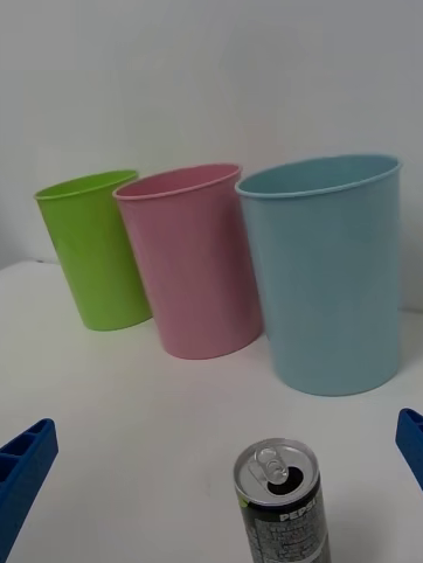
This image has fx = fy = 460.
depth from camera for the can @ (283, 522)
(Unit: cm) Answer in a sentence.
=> In camera coordinates, the can @ (283, 522) has a depth of 25.6 cm.
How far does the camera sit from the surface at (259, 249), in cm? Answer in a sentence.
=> The distance from the camera to the surface at (259, 249) comes out to 44.9 cm.
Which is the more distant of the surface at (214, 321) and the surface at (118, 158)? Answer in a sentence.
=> Depth comparison of the surface at (214, 321) and the surface at (118, 158): the farther is the surface at (118, 158).
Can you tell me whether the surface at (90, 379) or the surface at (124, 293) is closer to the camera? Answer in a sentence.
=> Between the surface at (90, 379) and the surface at (124, 293), the lens is nearest to the surface at (90, 379).
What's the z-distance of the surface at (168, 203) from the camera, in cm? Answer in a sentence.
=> Looking through the camera, the surface at (168, 203) is about 51.6 cm away.
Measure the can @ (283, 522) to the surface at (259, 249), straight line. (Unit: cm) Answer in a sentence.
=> Taking depth into account, the can @ (283, 522) and the surface at (259, 249) are 25.7 cm apart.
